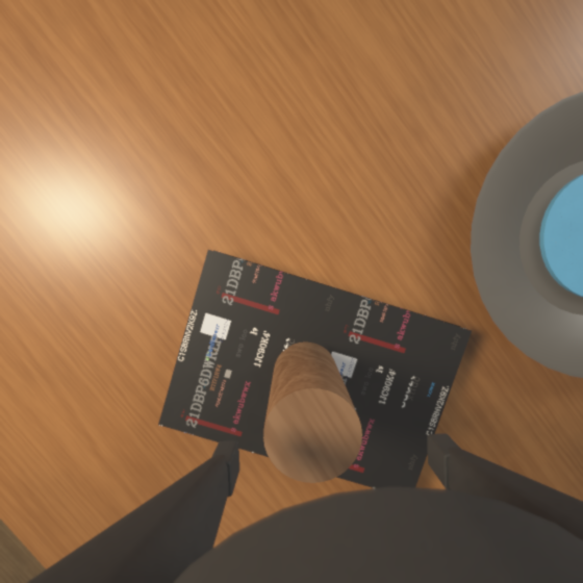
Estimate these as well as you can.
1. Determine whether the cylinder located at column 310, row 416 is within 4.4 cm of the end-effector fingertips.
Yes
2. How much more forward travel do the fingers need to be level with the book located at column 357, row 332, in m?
Estimated 0.104 m.
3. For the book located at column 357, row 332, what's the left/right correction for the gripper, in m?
From here, 0.026 m right.
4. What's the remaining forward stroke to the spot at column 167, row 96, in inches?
About 4.4 in along the axis.
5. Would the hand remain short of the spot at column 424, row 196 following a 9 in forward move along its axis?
No
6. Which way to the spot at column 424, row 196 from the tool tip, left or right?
Going by the photo, right.
